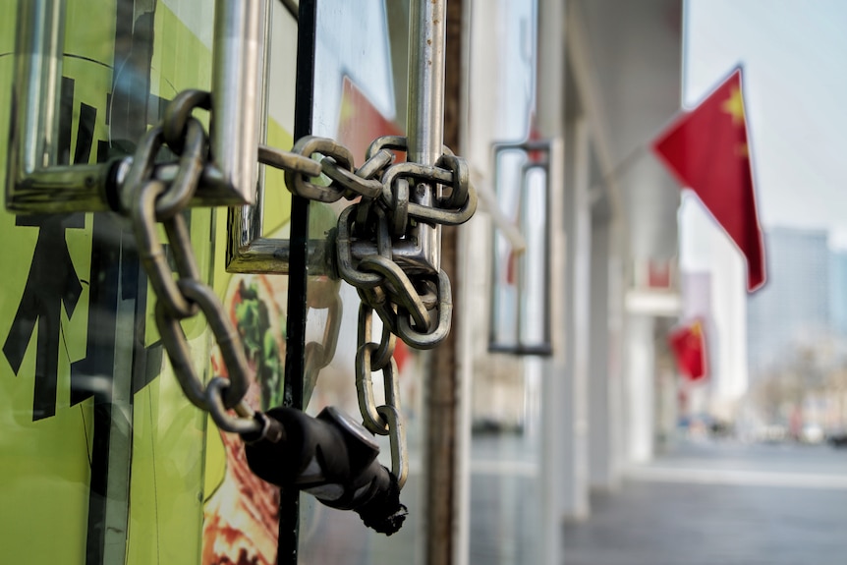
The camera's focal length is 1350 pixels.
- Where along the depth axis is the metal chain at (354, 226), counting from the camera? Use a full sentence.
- The metal chain at (354, 226) appears at a camera distance of 133.7cm.
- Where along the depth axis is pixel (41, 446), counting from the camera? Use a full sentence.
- Pixel (41, 446) appears at a camera distance of 139.0cm.
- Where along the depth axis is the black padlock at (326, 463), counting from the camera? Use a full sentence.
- The black padlock at (326, 463) appears at a camera distance of 127.2cm.
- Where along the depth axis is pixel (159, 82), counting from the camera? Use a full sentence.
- Pixel (159, 82) appears at a camera distance of 145.4cm.
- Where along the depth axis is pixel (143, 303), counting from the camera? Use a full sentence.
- Pixel (143, 303) appears at a camera distance of 145.0cm.
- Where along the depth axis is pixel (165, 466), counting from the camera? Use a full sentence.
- Pixel (165, 466) appears at a camera distance of 147.3cm.
